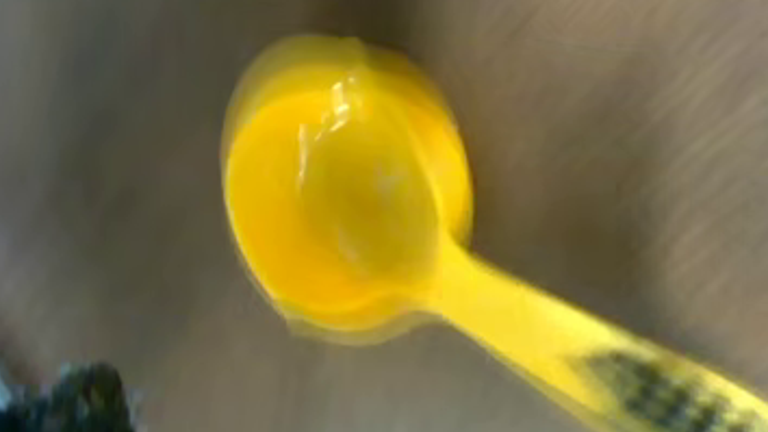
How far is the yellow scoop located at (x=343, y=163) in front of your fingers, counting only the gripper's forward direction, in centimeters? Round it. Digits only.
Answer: 10
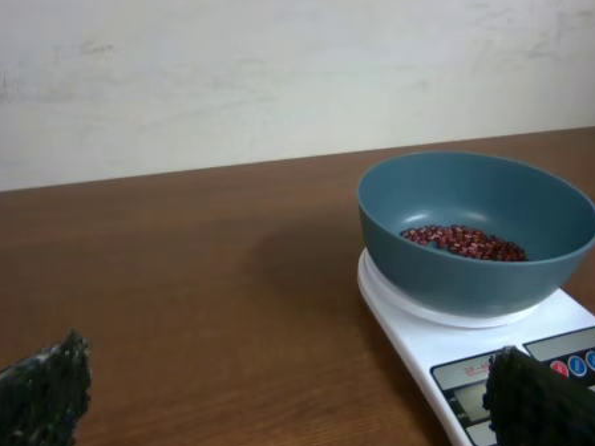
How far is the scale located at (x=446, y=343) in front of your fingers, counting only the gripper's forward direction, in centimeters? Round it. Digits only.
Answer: 16
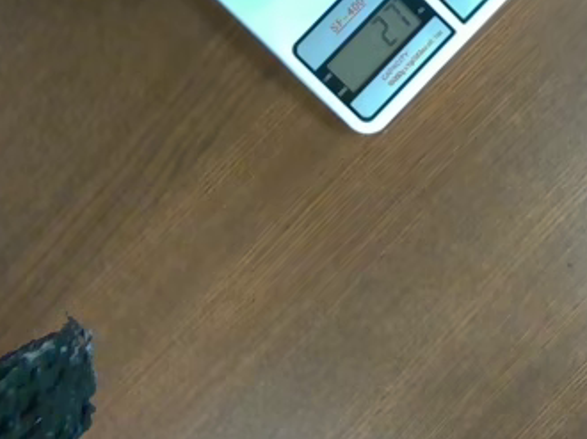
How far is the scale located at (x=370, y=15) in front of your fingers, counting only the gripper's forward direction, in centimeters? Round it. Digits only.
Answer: 23
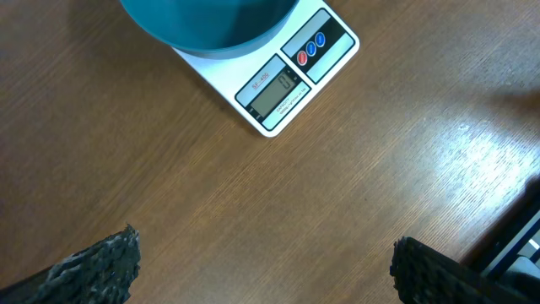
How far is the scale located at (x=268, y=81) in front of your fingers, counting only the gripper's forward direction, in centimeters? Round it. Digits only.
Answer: 23
